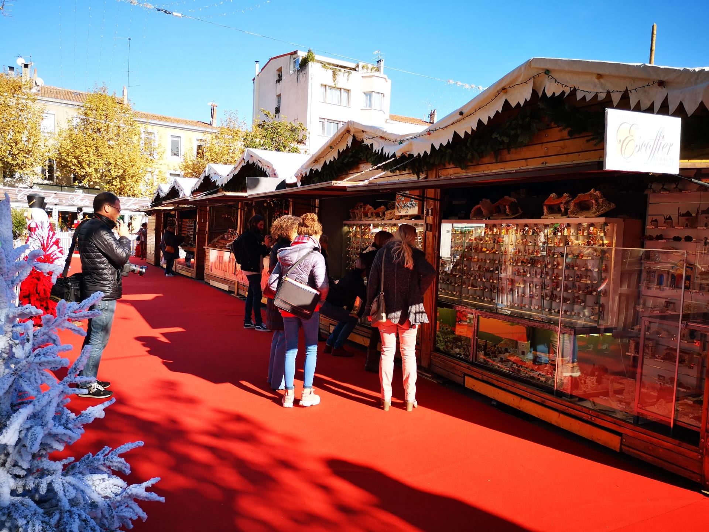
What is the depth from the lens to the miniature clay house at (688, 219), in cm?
503.1
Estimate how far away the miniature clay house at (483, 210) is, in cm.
629.7
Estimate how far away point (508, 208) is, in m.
6.164
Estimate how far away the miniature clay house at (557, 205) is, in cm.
564.5
